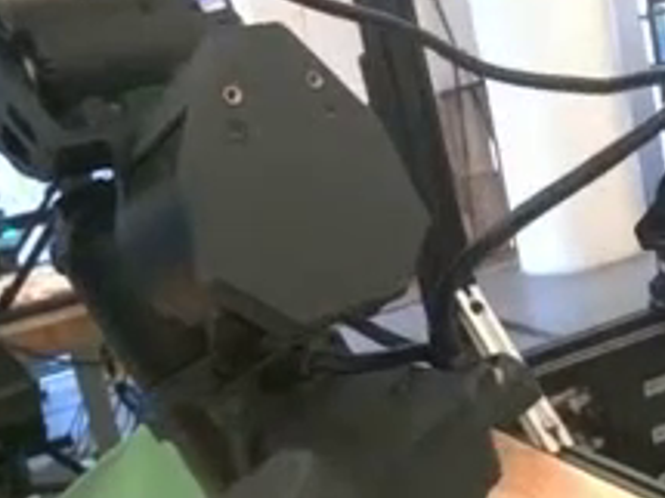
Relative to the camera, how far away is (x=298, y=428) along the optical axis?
0.971 feet

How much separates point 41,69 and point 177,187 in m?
0.082

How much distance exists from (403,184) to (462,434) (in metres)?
0.073

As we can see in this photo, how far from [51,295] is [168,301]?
1.891 meters

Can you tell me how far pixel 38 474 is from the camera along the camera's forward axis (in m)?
0.759

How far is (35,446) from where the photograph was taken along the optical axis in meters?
0.689

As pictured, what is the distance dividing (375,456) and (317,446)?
0.077 ft

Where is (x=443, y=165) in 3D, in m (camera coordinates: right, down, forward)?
(0.086, -0.062, 0.764)

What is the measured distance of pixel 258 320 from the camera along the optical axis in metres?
0.246

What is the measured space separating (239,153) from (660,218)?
68.6 centimetres

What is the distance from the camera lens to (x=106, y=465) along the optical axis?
0.634m

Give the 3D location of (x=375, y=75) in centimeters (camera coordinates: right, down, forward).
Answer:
(3.4, -12.7, 75.4)

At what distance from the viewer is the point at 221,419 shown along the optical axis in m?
0.300

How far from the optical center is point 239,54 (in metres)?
0.254

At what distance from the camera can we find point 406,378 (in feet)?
0.958

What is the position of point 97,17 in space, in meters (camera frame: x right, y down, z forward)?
(-0.070, -0.069, 0.315)

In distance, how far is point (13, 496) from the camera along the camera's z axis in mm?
683

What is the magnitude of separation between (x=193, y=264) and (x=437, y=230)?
54.0 centimetres
